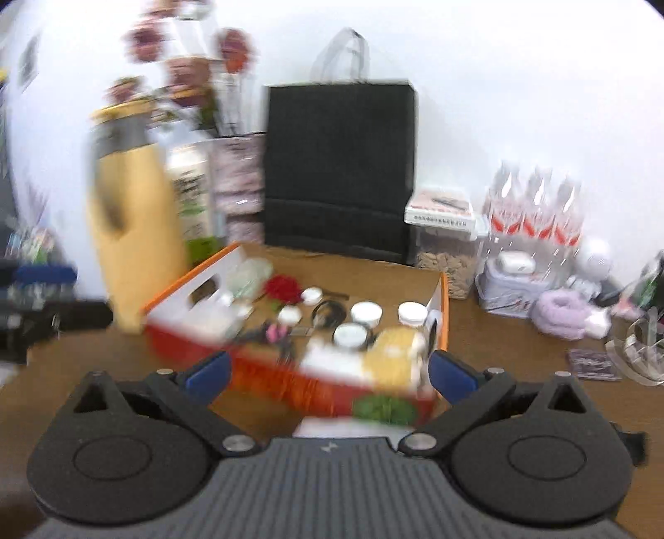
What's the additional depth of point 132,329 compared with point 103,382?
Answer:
12.5 in
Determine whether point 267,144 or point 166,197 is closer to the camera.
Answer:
Point 166,197
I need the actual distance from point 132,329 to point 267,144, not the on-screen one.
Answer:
14.4 in
